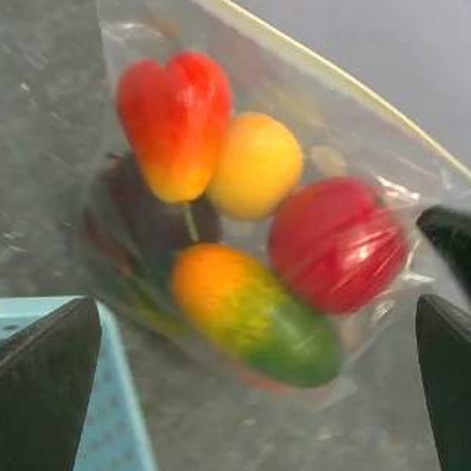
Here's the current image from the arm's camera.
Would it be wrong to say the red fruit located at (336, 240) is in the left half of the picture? yes
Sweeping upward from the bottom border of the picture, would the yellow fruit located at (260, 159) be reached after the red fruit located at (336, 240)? yes
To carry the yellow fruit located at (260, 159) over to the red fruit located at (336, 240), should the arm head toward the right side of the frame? yes
